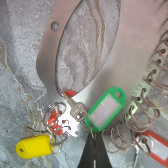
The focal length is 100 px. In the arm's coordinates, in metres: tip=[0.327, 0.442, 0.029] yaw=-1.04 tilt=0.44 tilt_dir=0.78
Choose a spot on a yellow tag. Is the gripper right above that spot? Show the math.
Yellow tag: pixel (34, 146)
Spot straight below the gripper: (94, 131)
Offset right in the image ≈ -0.069 m
Offset up in the image ≈ -0.017 m
Image right, in the arm's axes = (cos(yaw), sin(yaw)) = (cos(-1.04), sin(-1.04)) = (0.506, -0.862)
Image up, in the arm's axes = (-sin(yaw), cos(yaw)) = (0.862, 0.506)
Move = offset right × image right + offset up × image up = -0.069 × (0.506, -0.862) + (-0.017) × (0.862, 0.506) = (-0.050, 0.051) m
Goal = tip + move = (0.327, 0.442) + (-0.050, 0.051) = (0.277, 0.493) m
Distance to move = √((-0.050)² + 0.051²) = 0.071 m
Lined up (within 0.02 m)? 0.071 ≥ 0.02, so no
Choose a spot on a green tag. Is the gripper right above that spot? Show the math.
Green tag: pixel (106, 109)
Spot straight below the gripper: (94, 131)
Offset right in the image ≈ 0.012 m
Offset up in the image ≈ 0.027 m
Image right, in the arm's axes = (cos(yaw), sin(yaw)) = (cos(-1.04), sin(-1.04)) = (0.506, -0.862)
Image up, in the arm's axes = (-sin(yaw), cos(yaw)) = (0.862, 0.506)
Move = offset right × image right + offset up × image up = 0.012 × (0.506, -0.862) + 0.027 × (0.862, 0.506) = (0.029, 0.003) m
Goal = tip + move = (0.327, 0.442) + (0.029, 0.003) = (0.356, 0.445) m
Distance to move = √(0.029² + 0.003²) = 0.029 m
Lined up (within 0.02 m)? 0.029 ≥ 0.02, so no
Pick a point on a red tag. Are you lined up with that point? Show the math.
Red tag: pixel (162, 150)
Spot straight below the gripper: (94, 131)
Offset right in the image ≈ 0.069 m
Offset up in the image ≈ -0.014 m
Image right, in the arm's axes = (cos(yaw), sin(yaw)) = (cos(-1.04), sin(-1.04)) = (0.506, -0.862)
Image up, in the arm's axes = (-sin(yaw), cos(yaw)) = (0.862, 0.506)
Move = offset right × image right + offset up × image up = 0.069 × (0.506, -0.862) + (-0.014) × (0.862, 0.506) = (0.023, -0.067) m
Goal = tip + move = (0.327, 0.442) + (0.023, -0.067) = (0.350, 0.375) m
Distance to move = √(0.023² + (-0.067)²) = 0.071 m
Lined up (within 0.02 m)? 0.071 ≥ 0.02, so no
